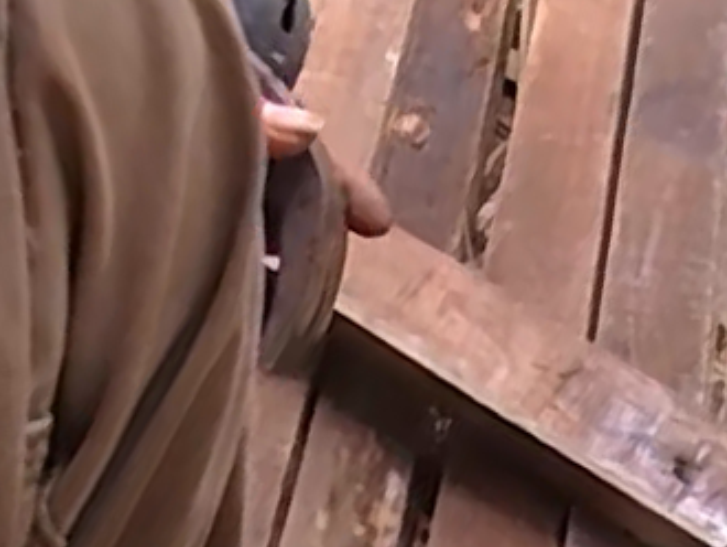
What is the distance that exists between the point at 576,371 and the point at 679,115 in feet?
0.693

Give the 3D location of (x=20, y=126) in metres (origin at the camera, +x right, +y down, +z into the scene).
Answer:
(-0.040, -0.017, 0.163)

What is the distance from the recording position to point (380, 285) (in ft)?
2.125

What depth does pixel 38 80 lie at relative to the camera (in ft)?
0.535

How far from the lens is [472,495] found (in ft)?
2.087

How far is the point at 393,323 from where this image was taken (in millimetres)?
628

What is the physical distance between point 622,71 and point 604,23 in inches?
1.68

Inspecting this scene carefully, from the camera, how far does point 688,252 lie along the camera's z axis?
0.670 m

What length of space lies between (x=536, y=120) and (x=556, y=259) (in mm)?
113

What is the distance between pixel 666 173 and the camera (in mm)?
714

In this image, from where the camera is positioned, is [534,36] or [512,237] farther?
[534,36]

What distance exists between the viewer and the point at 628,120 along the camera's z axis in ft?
2.448

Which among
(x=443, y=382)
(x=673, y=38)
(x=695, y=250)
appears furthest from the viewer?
(x=673, y=38)

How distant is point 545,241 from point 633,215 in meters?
0.051

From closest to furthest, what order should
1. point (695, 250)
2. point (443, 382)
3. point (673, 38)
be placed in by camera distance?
1. point (443, 382)
2. point (695, 250)
3. point (673, 38)

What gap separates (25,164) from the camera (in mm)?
165

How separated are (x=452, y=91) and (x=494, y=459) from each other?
0.850 feet

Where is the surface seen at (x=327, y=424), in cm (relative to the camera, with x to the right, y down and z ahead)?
(-1.8, 7.7, 67.2)

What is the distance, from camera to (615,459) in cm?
56.6

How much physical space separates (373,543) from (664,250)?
21.4 centimetres

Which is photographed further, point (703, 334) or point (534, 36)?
point (534, 36)

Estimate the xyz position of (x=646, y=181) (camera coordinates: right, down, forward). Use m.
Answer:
(0.156, -0.051, 0.710)
